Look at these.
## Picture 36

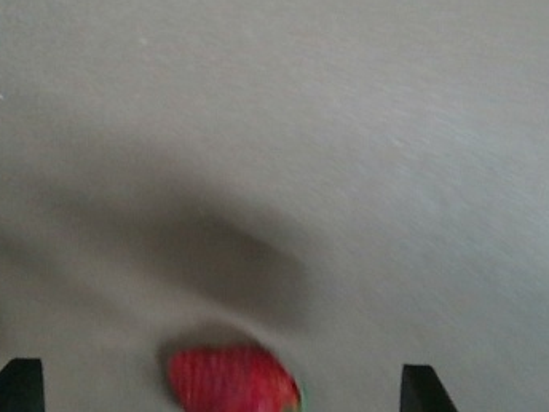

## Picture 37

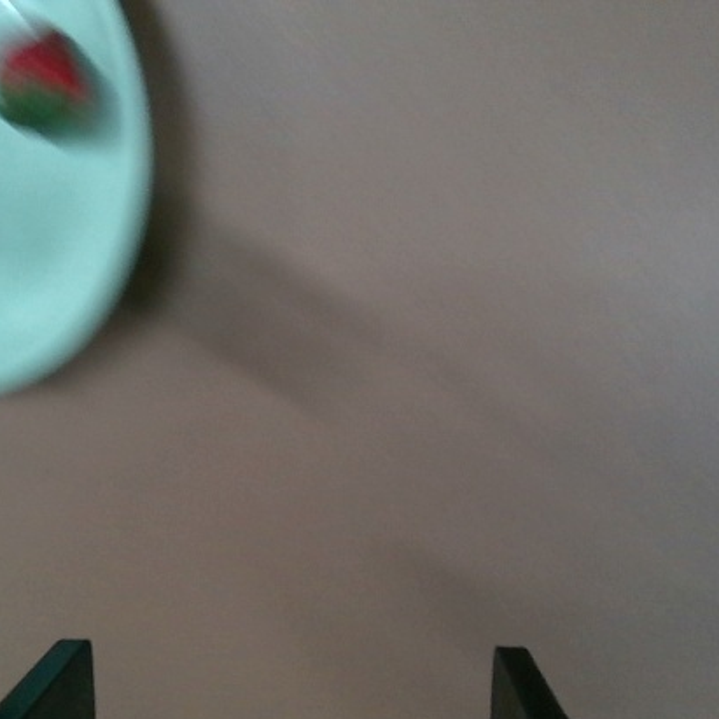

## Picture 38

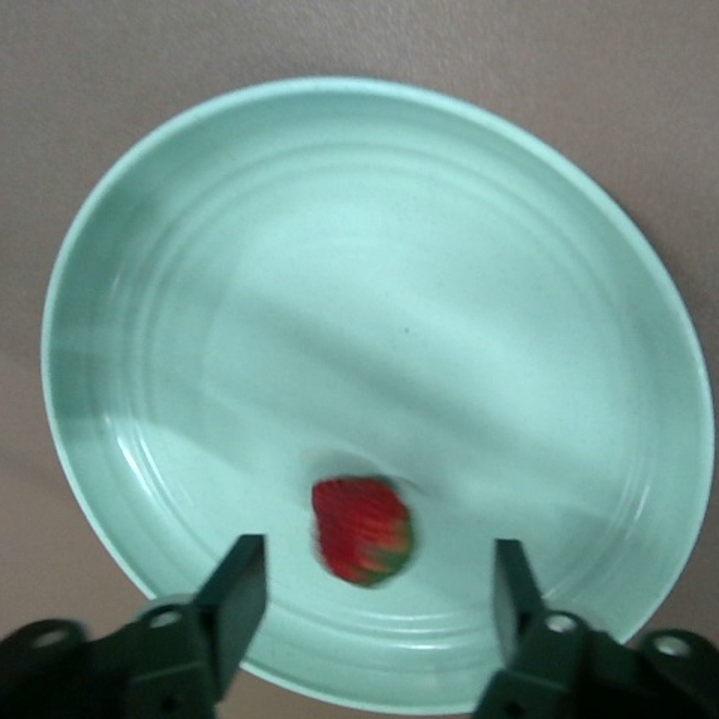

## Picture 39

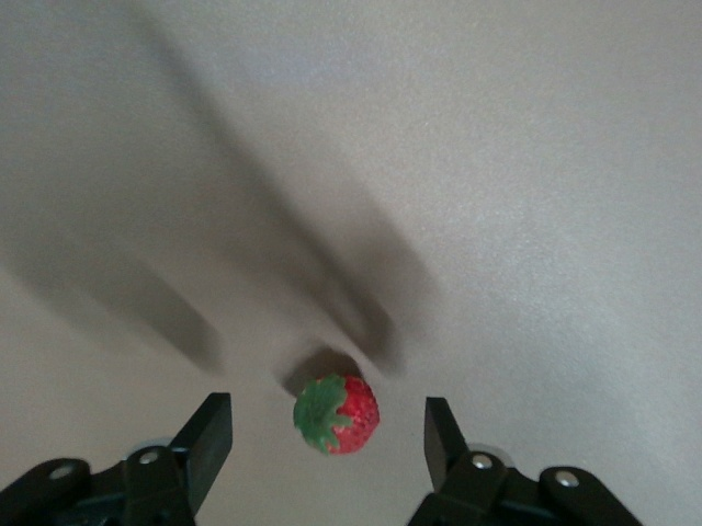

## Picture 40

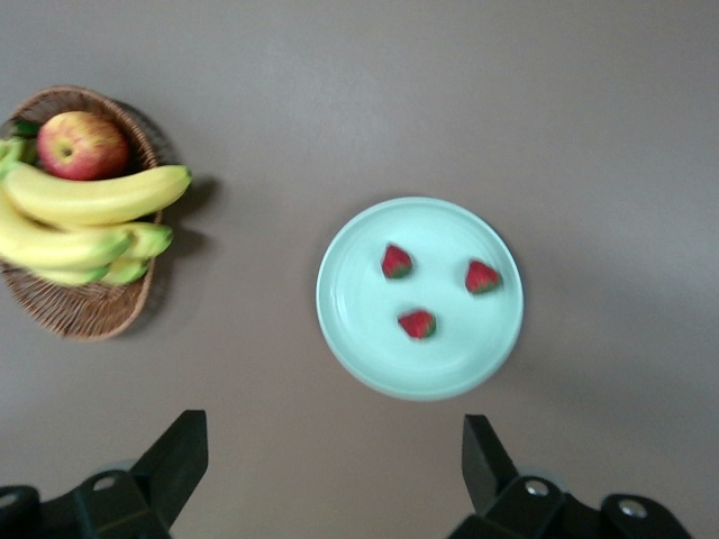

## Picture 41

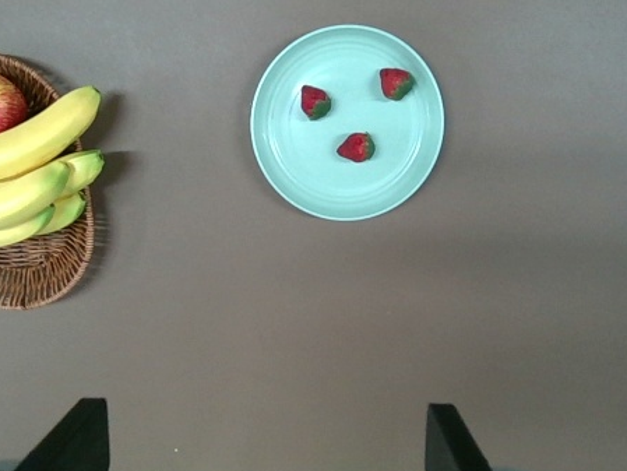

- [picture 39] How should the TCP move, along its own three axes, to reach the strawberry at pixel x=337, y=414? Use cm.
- Right: 0.4 cm / up: 0.9 cm / back: 0.9 cm
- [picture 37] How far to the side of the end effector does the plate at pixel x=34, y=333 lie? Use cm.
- Left: 10.9 cm
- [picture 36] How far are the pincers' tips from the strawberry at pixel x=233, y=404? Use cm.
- About 1.0 cm
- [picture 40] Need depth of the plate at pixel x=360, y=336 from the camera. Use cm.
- About 45.8 cm
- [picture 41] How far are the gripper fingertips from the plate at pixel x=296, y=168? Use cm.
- About 44.1 cm
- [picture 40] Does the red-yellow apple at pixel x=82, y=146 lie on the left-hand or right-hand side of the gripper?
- Left
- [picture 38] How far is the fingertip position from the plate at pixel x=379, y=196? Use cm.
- About 11.0 cm
